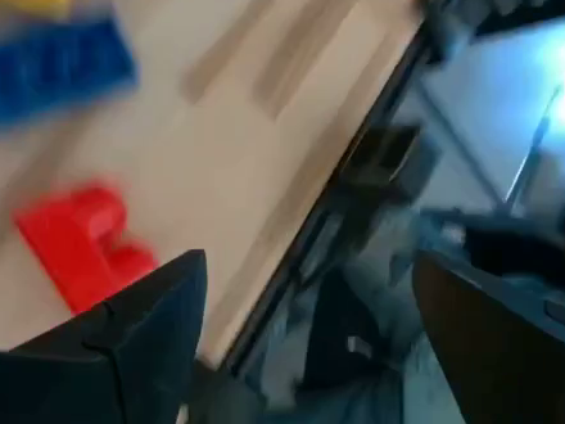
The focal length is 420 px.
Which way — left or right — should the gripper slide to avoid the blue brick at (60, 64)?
right
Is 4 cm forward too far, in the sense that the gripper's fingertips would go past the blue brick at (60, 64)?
nope
